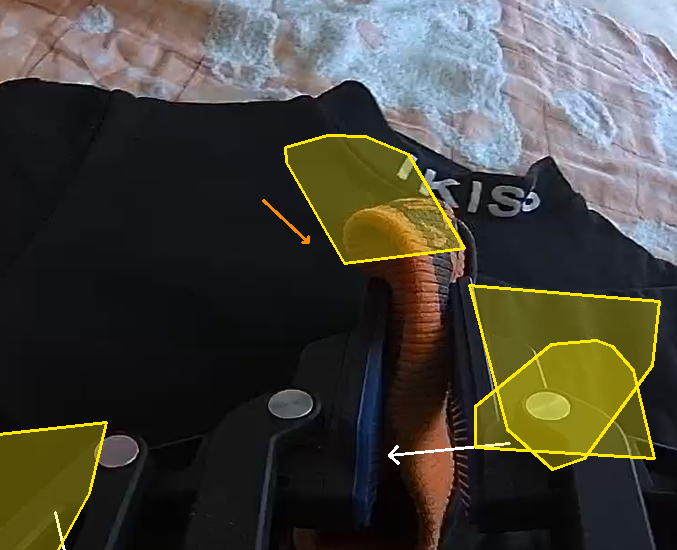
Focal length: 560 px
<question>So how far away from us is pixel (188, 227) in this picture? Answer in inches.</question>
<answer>8.9</answer>
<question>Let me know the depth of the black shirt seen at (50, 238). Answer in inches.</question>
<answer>7.8</answer>
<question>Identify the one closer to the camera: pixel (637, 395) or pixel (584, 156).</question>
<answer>pixel (637, 395)</answer>
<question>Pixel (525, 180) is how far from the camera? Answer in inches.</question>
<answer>11.6</answer>
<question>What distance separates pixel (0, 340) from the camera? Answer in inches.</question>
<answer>6.8</answer>
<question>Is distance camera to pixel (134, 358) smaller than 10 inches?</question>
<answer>Yes</answer>
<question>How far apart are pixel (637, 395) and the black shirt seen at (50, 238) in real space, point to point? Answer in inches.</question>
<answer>11.3</answer>
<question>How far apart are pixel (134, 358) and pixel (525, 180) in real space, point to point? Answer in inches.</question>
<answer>8.7</answer>
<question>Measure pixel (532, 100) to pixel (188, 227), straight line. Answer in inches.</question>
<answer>11.1</answer>
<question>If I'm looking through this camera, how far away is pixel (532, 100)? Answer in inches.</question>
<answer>15.2</answer>
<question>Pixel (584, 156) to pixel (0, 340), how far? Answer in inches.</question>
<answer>14.8</answer>
